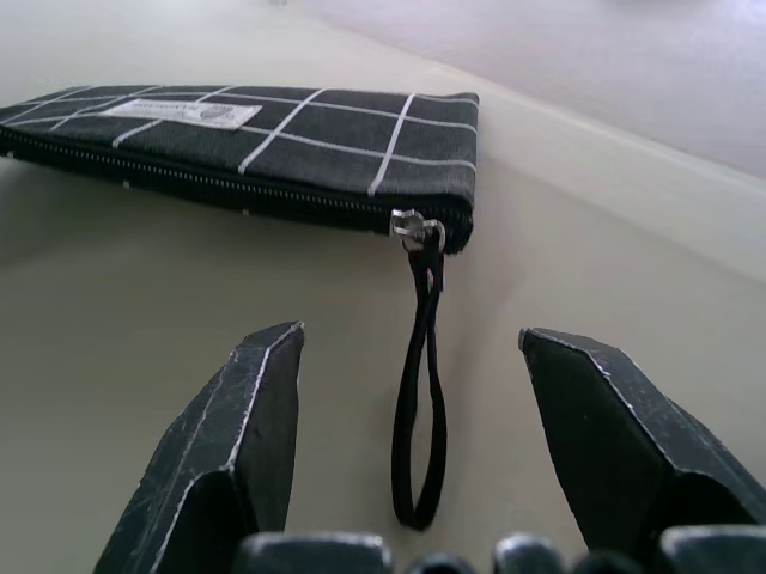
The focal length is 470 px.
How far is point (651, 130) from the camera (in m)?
0.236
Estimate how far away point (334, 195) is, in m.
0.135
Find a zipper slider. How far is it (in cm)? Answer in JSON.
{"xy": [408, 226], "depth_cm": 13.0}
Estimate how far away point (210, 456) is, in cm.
5.7
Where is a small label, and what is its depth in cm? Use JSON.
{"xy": [222, 116], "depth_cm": 17.5}
